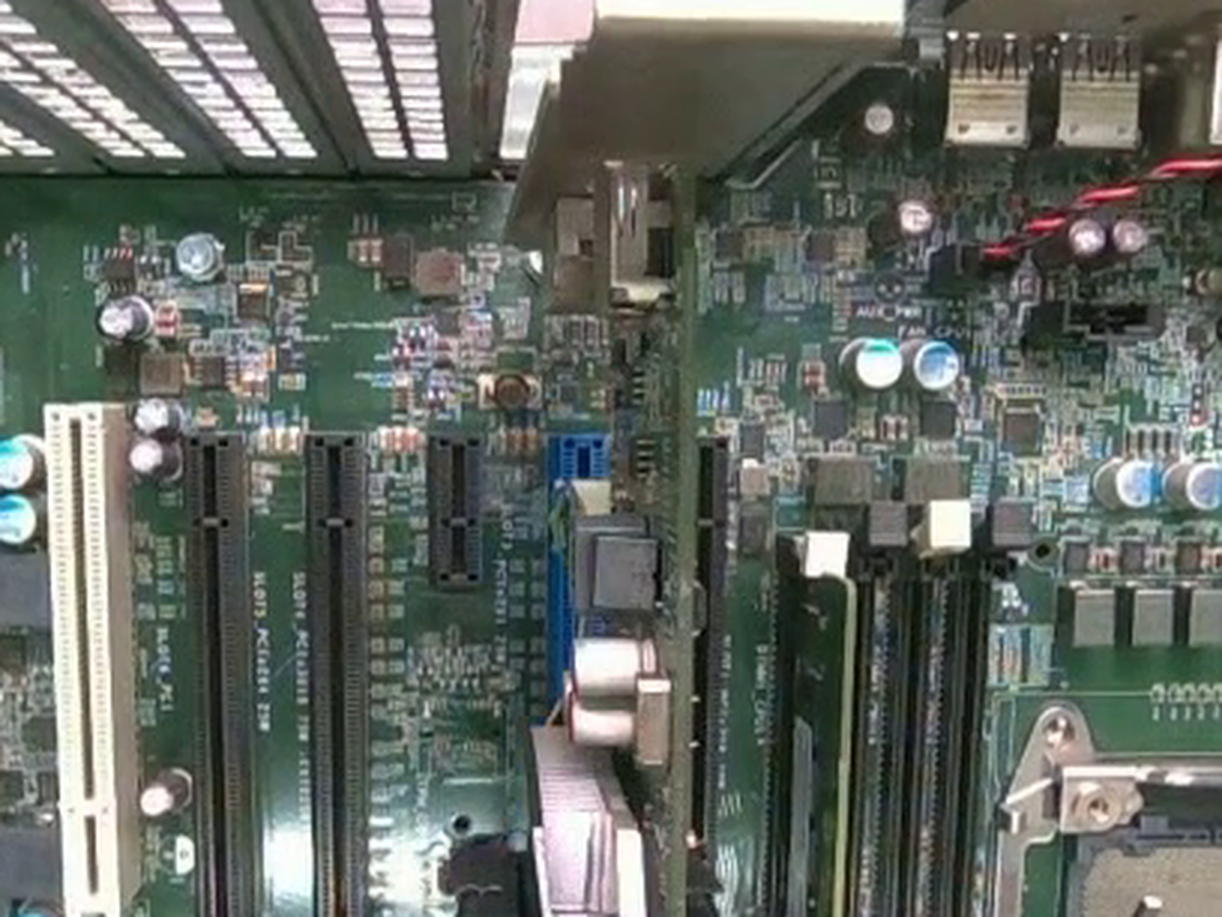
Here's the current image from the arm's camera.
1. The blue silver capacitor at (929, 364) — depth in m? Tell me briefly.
Approximately 0.199 meters.
